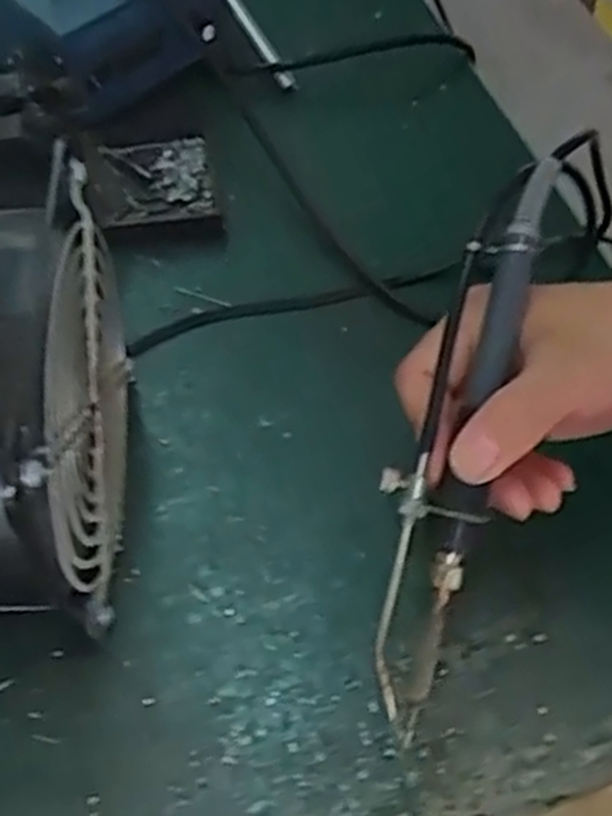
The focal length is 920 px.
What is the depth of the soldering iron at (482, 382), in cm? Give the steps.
Edges: (524, 169), (399, 746)
Physical span across the view ≈ 21.1 cm
Span in the image = √((524 - 399)² + (746 - 169)²) = 590 px
Depth = focal length × physical span / span in the image = 920 × 21.1 / 590 = 32.9 cm
